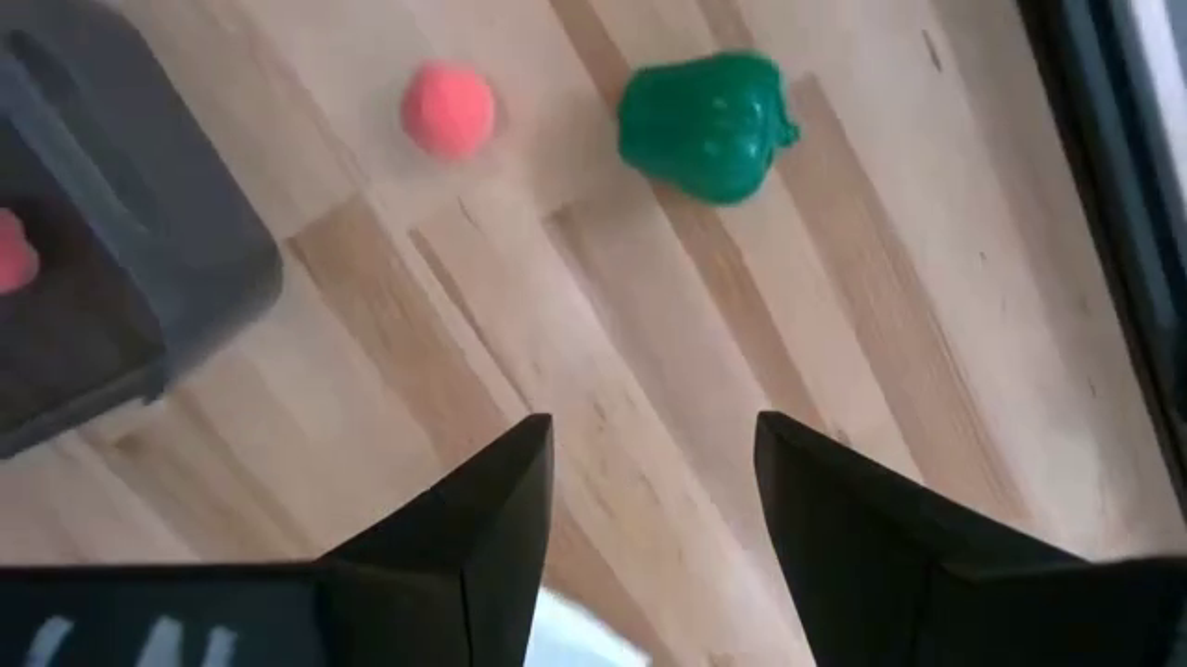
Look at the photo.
Prompt: How far into the scene is the pink berry, counting from the camera in meters? Number only.
Response: 0.198

Prompt: Quick one: is the pink berry under 0.02 meters wide? Write 1 for yes and 0 for no.
Response: 0

